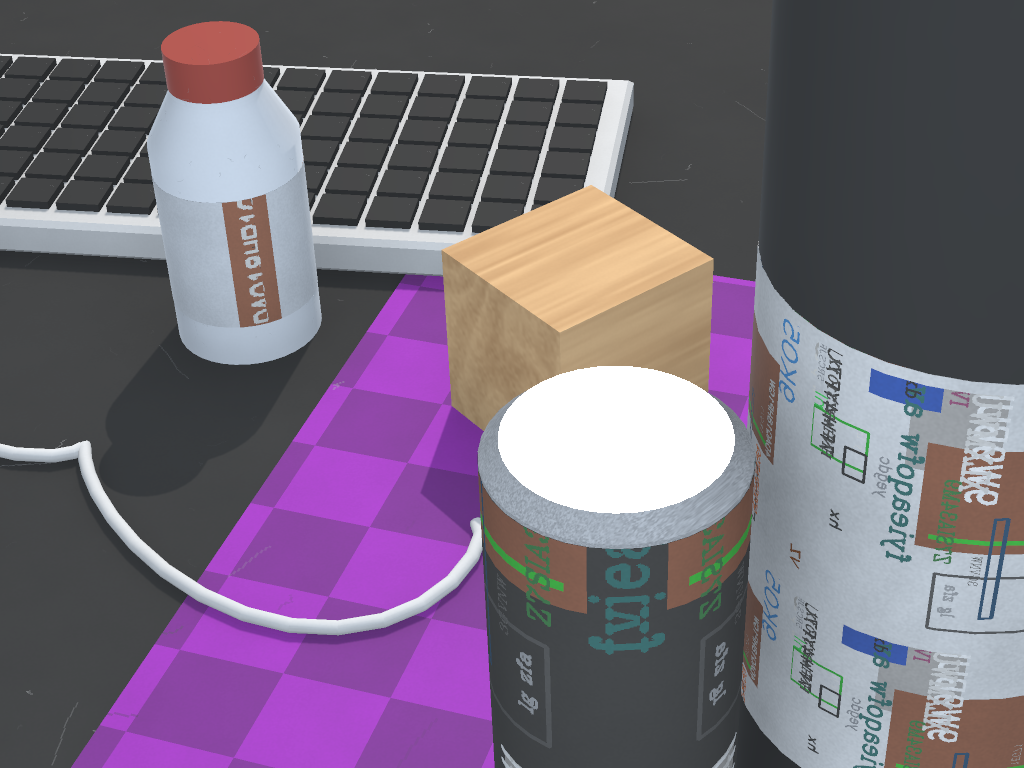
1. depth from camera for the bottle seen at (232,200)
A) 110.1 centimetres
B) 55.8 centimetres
B
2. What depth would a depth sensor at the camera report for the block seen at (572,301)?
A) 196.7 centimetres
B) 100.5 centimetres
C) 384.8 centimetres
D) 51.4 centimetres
D
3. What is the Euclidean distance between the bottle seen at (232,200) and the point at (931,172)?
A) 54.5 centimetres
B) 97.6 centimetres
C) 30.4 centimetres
C
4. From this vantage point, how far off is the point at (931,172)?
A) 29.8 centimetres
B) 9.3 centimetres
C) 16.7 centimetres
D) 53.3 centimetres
A
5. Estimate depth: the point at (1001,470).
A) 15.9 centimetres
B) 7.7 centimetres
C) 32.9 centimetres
C
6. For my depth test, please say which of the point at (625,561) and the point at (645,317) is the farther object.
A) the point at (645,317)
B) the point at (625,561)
A
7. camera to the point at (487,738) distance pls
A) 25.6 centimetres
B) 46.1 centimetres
B
